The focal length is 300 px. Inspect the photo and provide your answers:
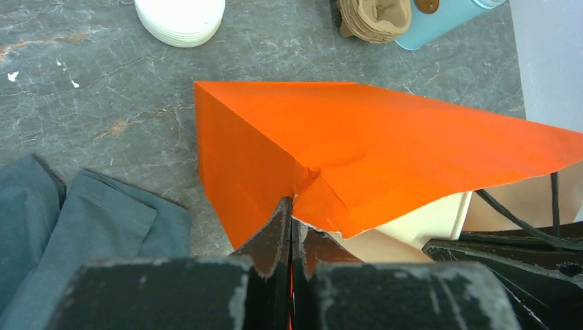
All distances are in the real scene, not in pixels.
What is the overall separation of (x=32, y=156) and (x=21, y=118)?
37 mm

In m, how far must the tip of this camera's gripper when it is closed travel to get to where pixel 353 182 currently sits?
0.037

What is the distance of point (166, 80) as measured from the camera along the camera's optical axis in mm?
340

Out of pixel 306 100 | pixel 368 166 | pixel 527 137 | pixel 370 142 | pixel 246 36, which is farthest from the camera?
pixel 246 36

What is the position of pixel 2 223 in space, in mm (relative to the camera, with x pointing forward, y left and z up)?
(251, 251, -49)

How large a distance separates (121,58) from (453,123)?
33.3cm

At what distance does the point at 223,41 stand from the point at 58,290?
310mm

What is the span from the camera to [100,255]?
0.271 metres

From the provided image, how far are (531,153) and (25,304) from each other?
0.375m

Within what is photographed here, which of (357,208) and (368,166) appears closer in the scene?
(357,208)

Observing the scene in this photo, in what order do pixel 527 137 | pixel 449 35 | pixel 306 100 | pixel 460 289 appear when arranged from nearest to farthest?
1. pixel 460 289
2. pixel 527 137
3. pixel 306 100
4. pixel 449 35

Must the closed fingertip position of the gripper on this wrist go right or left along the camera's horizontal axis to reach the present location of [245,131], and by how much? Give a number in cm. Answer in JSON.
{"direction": "left", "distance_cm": 2.9}

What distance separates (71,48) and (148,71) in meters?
0.072

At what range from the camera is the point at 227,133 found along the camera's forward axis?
0.213m

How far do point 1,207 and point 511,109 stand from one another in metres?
0.870

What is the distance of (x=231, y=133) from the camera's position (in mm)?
206

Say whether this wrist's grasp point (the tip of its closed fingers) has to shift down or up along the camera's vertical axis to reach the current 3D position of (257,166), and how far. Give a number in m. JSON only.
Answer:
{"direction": "up", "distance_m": 0.019}

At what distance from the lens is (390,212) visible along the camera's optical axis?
0.114 m

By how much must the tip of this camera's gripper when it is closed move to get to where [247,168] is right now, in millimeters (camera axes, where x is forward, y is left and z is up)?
(40, 29, 17)

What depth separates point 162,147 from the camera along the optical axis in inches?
13.06

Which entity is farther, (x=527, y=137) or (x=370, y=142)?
(x=527, y=137)

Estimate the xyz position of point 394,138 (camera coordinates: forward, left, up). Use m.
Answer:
(0.175, -0.058, 0.016)

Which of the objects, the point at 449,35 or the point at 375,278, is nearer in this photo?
the point at 375,278

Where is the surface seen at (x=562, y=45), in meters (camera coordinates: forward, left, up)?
(0.660, -0.597, 0.271)

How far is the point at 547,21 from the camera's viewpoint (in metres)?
0.682

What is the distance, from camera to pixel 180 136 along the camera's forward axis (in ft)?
1.120

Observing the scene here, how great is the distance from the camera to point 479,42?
63.7cm
